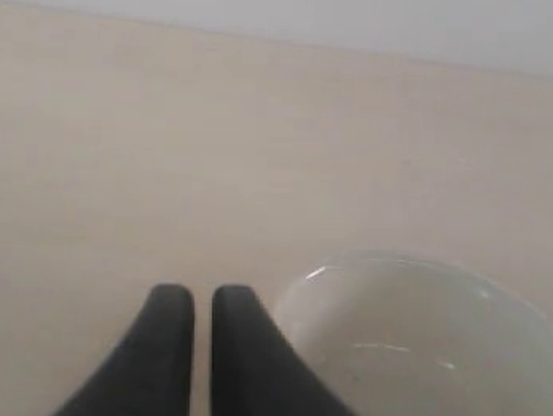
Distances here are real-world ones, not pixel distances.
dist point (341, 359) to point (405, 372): 30 mm
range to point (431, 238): 482 mm
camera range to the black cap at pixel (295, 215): black cap not visible
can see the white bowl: yes
